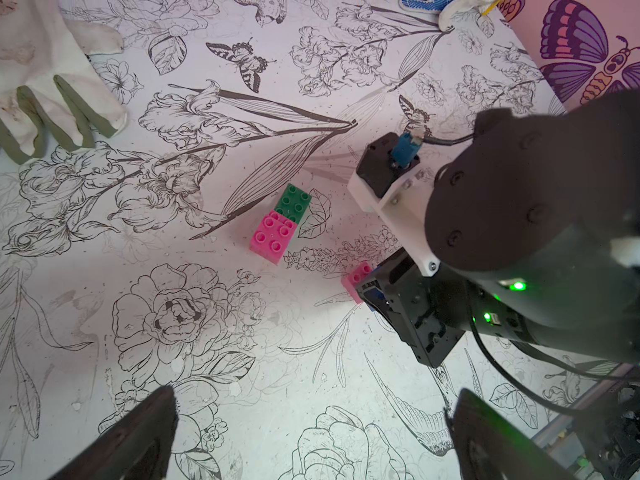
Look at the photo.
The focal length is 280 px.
To line the gripper up with the white glove at (14, 78), it should move 314mm to the left and 102mm up.
Laterally, the green brick at (294, 201) lies away from the gripper tips by 24mm to the left.
The gripper's remaining advance to be level with the white glove at (14, 78) is 273mm.
